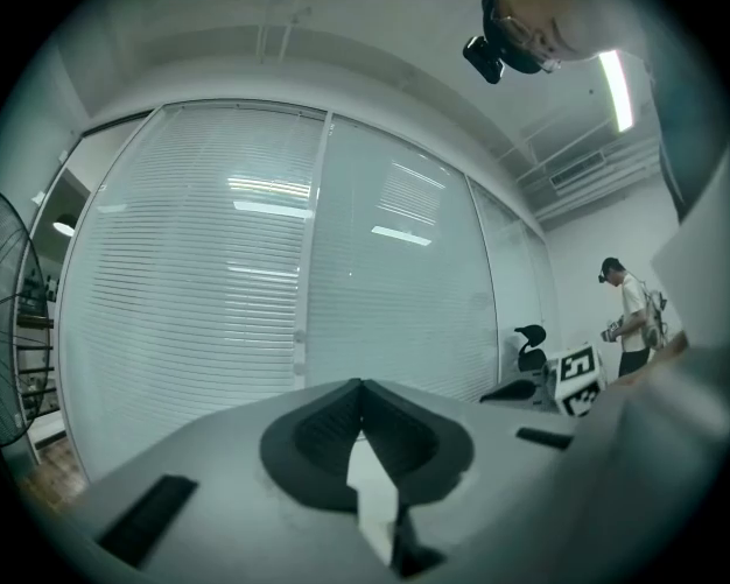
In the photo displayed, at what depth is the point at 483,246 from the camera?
3.403ft

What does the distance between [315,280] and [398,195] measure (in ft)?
1.959

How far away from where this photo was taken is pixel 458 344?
0.763 metres

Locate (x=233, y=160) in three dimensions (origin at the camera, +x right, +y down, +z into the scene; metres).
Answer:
(-0.529, -0.533, 0.512)

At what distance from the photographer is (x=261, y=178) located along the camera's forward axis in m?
0.548

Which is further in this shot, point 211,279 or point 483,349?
point 483,349

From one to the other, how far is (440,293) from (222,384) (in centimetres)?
88.5

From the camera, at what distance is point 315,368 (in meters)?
0.502

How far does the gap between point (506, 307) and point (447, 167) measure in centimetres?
112.5

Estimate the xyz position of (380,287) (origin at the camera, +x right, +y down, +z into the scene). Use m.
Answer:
(0.058, -0.017, 0.650)

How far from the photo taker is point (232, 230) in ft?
1.577

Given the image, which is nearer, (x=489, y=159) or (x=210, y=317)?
(x=210, y=317)

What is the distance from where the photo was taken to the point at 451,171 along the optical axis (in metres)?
1.116

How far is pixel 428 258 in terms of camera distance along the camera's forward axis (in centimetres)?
78.3

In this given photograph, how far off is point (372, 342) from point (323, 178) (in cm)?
67.7

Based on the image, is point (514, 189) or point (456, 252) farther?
point (514, 189)

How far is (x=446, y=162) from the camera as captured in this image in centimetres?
111.0

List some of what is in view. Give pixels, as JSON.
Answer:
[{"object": "person", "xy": [632, 316]}]
